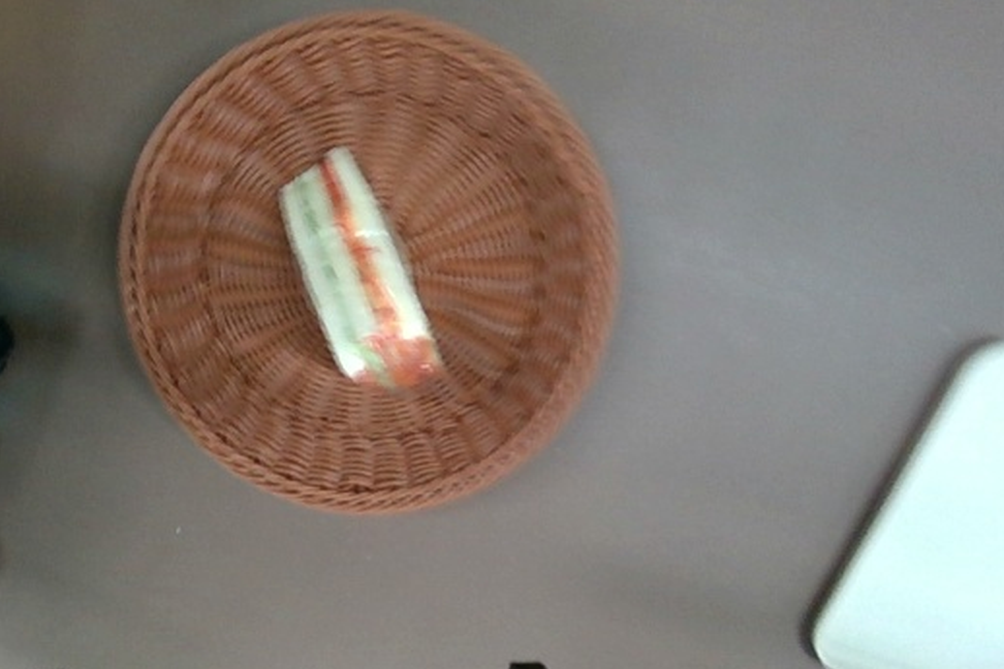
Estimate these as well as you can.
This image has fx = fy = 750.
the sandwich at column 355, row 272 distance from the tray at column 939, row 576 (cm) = 48.2
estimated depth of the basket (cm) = 47.6
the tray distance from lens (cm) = 54.6
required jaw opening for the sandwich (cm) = 5.6
